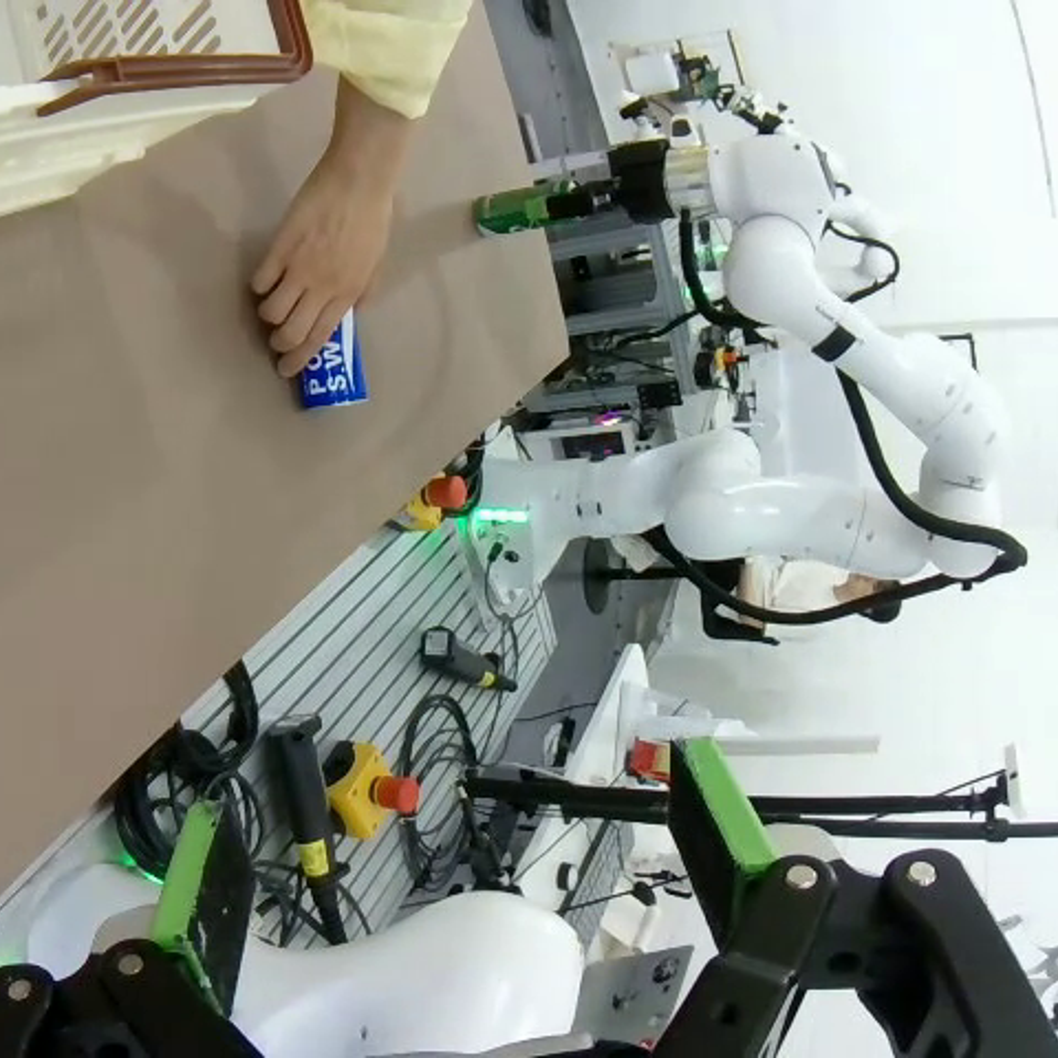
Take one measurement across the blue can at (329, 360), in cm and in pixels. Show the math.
Physical size ≈ 4.4 cm
Edges: (309, 364), (361, 355)
Apparent size = √((361 − 309)² + (364 − 355)²) = 53 px
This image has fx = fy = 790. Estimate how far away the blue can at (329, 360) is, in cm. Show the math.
Depth = focal length × physical size / apparent size = 790 × 4.4 / 53 = 65.6 cm
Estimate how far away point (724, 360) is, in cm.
296.2
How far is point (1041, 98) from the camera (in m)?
2.770
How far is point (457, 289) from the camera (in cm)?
88.4
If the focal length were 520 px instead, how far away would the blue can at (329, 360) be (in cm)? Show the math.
Depth = focal length × physical size / apparent size = 520 × 4.4 / 53 = 43.2 cm
